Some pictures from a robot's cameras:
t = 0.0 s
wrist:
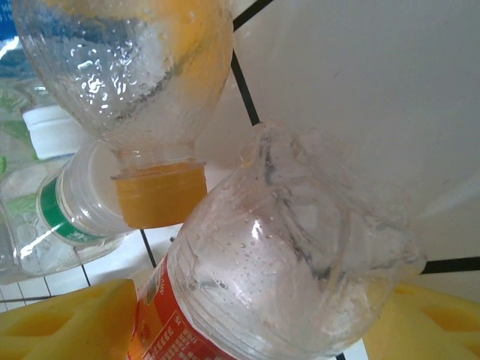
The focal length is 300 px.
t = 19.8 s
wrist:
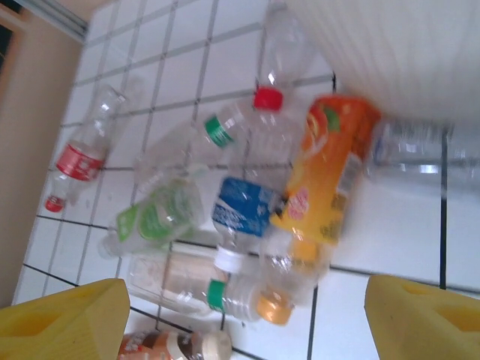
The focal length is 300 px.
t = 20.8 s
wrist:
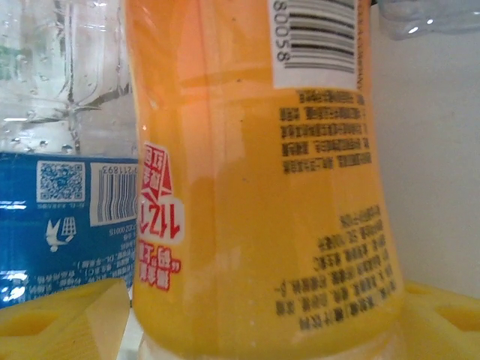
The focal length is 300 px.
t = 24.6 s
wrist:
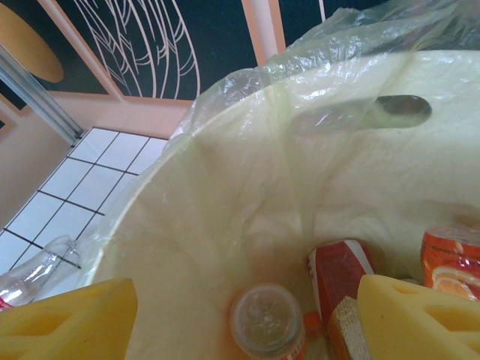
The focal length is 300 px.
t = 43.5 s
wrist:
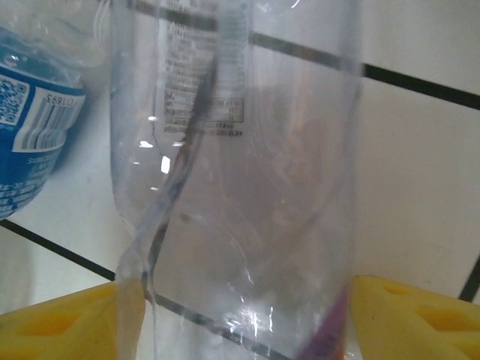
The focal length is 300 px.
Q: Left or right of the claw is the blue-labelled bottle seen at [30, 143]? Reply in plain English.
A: Easy: left.
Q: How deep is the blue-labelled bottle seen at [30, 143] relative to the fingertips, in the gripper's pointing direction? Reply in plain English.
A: Still 1.2 cm.
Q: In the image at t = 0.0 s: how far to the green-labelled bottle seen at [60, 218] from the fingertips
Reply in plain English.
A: The fingertips are 8.5 cm from the green-labelled bottle seen at [60, 218].
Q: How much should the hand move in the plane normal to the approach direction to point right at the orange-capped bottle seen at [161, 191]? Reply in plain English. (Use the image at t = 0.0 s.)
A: Move 2.5 cm to the left and 3.2 cm up to align with the orange-capped bottle seen at [161, 191].
